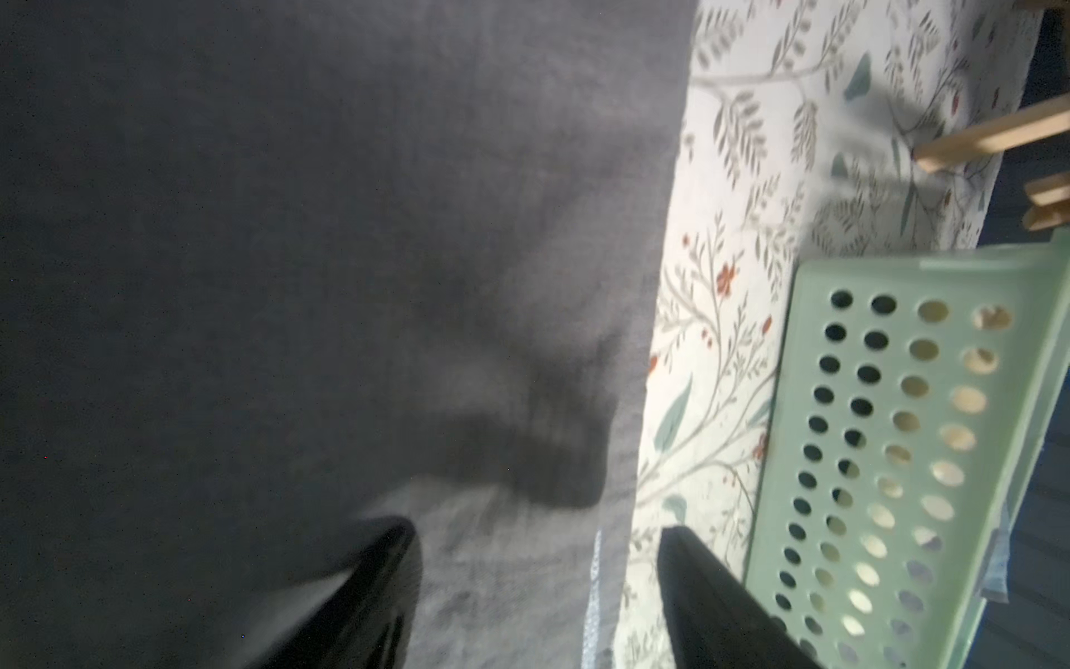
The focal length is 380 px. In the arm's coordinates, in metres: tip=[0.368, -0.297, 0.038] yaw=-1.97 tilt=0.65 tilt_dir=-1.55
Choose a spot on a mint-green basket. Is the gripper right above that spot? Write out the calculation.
Mint-green basket: at (927, 344)
Where the gripper would land: (499, 505)
Error right in the picture ≈ 0.163 m
Error up in the picture ≈ 0.033 m
Picture right, in the arm's axes = (cos(yaw), sin(yaw)) = (cos(-1.97), sin(-1.97)) = (-0.389, -0.921)
Picture up, in the arm's axes = (-sin(yaw), cos(yaw)) = (0.921, -0.389)
Move = error right × picture right + error up × picture up = 0.163 × (-0.389, -0.921) + 0.033 × (0.921, -0.389) = (-0.033, -0.163) m
Goal = tip + move = (0.368, -0.297) + (-0.033, -0.163) = (0.335, -0.460) m
Length of the move = √((-0.033)² + (-0.163)²) = 0.166 m
Lined up (within 0.02 m)? 0.166 ≥ 0.02, so no
